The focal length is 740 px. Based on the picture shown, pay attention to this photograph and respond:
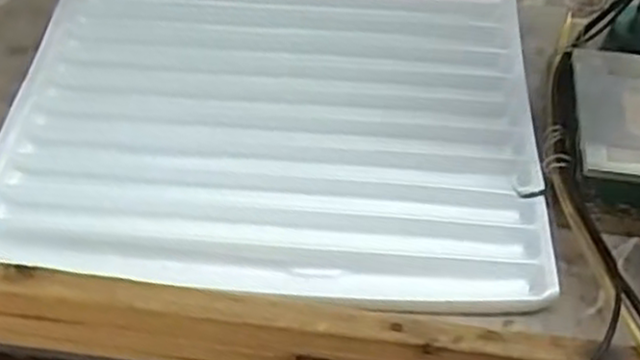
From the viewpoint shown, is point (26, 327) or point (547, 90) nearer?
point (26, 327)

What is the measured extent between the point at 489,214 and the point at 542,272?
0.057 metres

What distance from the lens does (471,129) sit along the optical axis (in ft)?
1.855

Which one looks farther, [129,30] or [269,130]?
[129,30]

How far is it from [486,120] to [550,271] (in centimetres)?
14.2

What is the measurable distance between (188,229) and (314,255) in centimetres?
8.7

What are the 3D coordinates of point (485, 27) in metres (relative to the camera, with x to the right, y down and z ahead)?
(0.142, -0.130, 0.629)

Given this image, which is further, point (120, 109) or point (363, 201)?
point (120, 109)

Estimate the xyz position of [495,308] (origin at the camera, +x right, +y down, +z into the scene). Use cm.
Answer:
(11.1, 8.2, 47.0)

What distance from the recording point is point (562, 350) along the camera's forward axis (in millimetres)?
435

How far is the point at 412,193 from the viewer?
52.4 centimetres

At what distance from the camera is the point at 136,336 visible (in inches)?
18.62

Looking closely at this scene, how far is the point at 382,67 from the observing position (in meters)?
0.604

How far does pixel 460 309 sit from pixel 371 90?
200mm

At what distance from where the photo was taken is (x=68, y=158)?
0.541m

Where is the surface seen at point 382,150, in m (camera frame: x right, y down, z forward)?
(0.046, -0.022, 0.547)

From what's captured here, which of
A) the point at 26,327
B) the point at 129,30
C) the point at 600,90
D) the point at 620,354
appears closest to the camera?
the point at 620,354

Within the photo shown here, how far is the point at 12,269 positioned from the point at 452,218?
29.0 cm

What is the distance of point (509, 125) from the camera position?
56.4cm

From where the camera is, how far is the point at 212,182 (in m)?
0.526

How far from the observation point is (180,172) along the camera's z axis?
533 mm

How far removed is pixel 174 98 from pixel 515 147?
10.49 inches

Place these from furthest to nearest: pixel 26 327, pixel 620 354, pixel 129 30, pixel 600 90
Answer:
1. pixel 129 30
2. pixel 600 90
3. pixel 26 327
4. pixel 620 354
